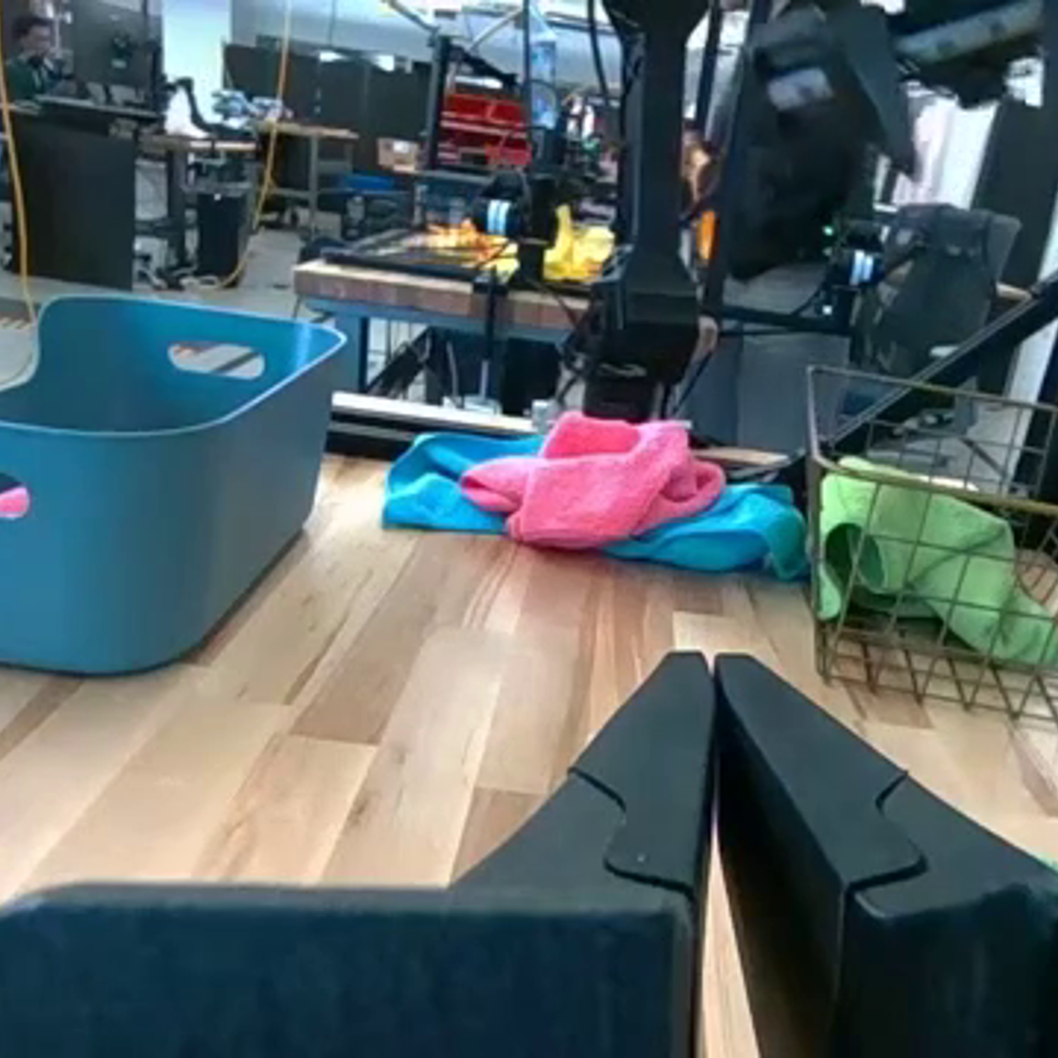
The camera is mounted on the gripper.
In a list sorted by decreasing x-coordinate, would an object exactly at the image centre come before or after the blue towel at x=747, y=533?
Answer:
after
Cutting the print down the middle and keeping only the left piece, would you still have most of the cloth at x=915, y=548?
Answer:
no
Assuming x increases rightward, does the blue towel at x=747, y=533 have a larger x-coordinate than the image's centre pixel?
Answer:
yes
